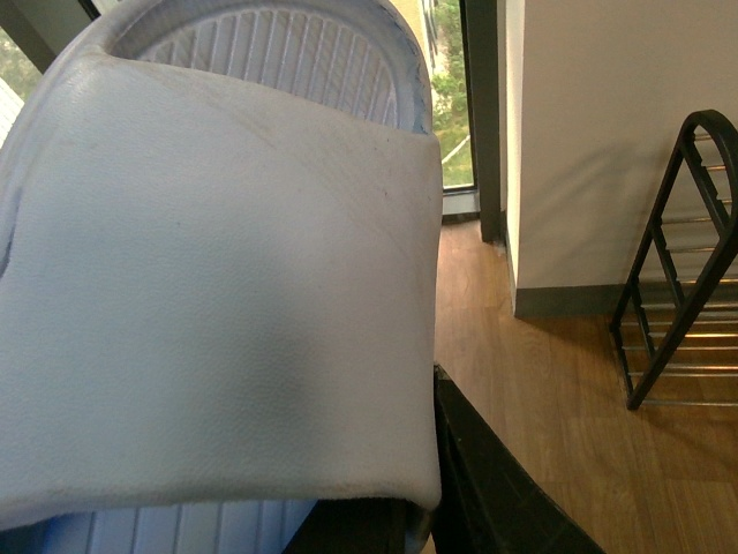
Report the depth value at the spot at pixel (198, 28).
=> About 101 millimetres
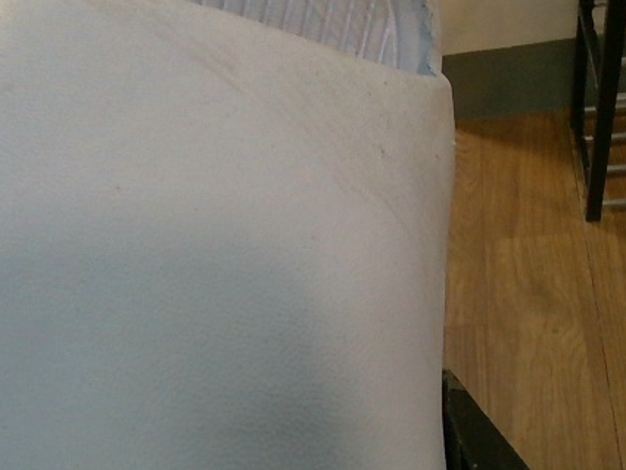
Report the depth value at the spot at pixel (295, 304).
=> About 64 millimetres
